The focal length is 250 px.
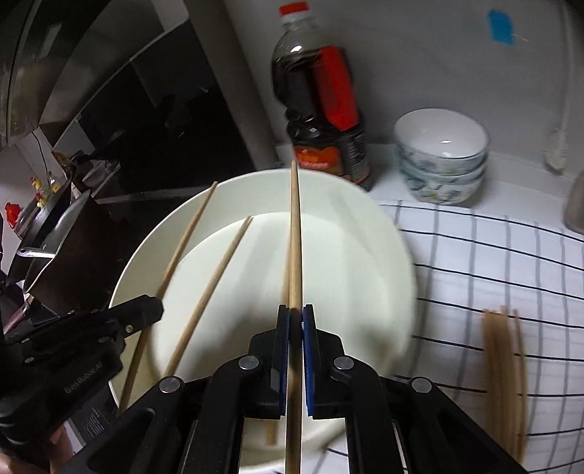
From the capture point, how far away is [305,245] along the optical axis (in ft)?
0.871

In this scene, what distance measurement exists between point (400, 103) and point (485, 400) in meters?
0.362

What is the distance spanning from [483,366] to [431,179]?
0.195 meters

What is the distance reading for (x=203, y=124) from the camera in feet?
1.103

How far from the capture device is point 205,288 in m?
0.263

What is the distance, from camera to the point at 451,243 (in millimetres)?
232

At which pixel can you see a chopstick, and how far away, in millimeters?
(294, 232), 166 millimeters

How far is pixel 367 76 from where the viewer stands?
0.279 m

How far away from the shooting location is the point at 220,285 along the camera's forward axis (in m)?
0.261

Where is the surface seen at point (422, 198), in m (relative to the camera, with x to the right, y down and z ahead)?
(0.156, -0.048, 0.269)

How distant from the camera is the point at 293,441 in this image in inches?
2.85

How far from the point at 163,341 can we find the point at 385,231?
248 millimetres

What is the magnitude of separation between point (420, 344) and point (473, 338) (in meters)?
0.055

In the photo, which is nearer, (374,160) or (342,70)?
(342,70)

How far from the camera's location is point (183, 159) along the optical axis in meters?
0.412

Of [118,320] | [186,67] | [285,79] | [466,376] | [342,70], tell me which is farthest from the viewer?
[186,67]

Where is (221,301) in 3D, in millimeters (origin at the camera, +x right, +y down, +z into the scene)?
(-73, 66, 246)

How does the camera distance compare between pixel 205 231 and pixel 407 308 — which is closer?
pixel 407 308
